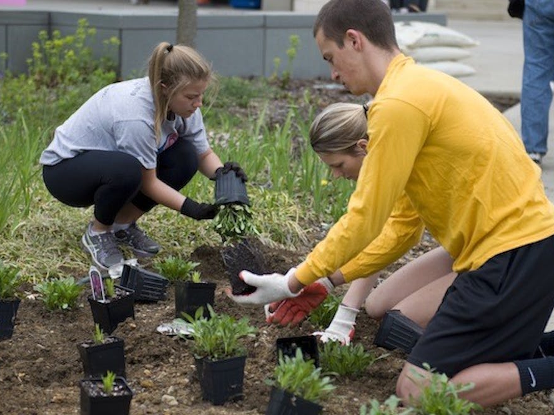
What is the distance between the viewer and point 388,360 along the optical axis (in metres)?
3.83

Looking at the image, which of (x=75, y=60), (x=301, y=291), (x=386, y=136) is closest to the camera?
(x=386, y=136)

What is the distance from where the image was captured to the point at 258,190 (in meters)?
5.63

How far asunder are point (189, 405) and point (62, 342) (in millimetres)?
757

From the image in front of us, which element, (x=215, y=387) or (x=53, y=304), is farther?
(x=53, y=304)

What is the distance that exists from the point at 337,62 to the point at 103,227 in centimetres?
186

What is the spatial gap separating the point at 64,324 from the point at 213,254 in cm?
103

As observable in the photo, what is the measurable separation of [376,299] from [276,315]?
497 millimetres

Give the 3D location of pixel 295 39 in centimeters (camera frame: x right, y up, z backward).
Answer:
(16, 140, -883)

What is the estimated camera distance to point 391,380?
3.67 meters

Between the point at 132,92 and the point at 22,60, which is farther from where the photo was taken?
the point at 22,60

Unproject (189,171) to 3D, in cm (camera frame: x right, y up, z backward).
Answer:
(-40, 16, -490)

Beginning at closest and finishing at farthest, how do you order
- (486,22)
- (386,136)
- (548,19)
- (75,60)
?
1. (386,136)
2. (548,19)
3. (75,60)
4. (486,22)

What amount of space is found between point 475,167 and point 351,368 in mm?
817

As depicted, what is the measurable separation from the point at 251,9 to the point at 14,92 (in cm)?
516

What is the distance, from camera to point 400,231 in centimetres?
384

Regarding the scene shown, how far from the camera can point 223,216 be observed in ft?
14.6

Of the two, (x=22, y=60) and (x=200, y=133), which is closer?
(x=200, y=133)

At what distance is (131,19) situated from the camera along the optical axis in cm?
903

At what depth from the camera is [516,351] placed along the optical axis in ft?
11.2

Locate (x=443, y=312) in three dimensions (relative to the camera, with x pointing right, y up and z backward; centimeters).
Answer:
(53, -34, -341)

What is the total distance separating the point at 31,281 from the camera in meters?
4.50

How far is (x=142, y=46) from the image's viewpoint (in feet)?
29.9
